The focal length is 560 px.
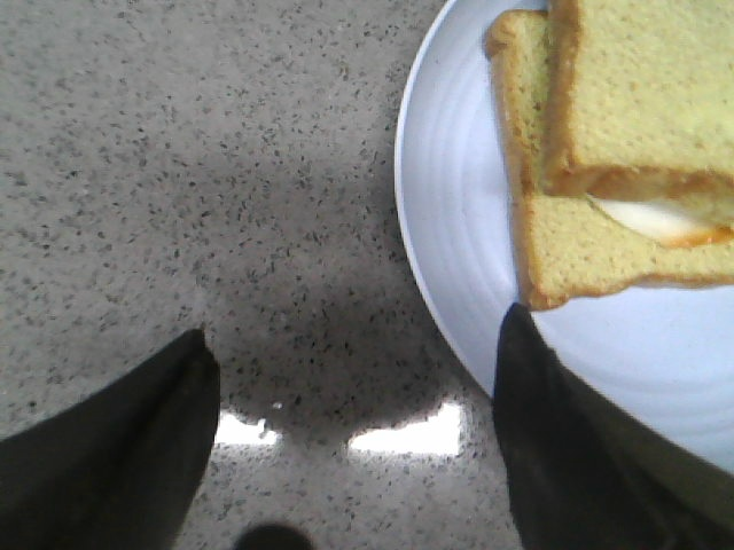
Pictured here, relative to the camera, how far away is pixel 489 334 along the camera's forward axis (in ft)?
0.711

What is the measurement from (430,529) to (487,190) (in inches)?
5.29

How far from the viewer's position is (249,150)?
0.232 metres

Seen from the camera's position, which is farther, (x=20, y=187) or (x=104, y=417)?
(x=20, y=187)

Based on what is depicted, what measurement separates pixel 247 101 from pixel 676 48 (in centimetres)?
16.0

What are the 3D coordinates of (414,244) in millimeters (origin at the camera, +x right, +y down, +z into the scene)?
(17, -2, 200)

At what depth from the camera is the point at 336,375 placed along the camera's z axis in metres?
0.221

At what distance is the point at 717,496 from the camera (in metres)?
0.065

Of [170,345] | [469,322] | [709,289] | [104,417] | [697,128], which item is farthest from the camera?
[709,289]

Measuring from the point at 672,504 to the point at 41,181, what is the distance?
0.235 meters

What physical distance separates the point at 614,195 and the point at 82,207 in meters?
0.197

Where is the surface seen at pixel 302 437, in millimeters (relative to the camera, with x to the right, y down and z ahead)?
(-25, 72, 216)

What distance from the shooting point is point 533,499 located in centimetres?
9.6

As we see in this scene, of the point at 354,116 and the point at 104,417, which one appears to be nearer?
the point at 104,417

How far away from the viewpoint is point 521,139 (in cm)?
21.7

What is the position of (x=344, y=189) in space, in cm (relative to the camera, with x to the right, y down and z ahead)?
(-1.0, -2.5, 23.3)

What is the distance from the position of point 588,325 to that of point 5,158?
24.2cm

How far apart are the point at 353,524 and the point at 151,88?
19.0 cm

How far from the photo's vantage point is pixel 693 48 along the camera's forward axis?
0.629ft

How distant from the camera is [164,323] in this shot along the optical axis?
0.219 meters

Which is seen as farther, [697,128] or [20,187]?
[20,187]

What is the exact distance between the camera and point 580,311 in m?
0.229

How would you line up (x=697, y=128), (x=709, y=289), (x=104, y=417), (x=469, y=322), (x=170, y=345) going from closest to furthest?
(x=104, y=417)
(x=170, y=345)
(x=697, y=128)
(x=469, y=322)
(x=709, y=289)
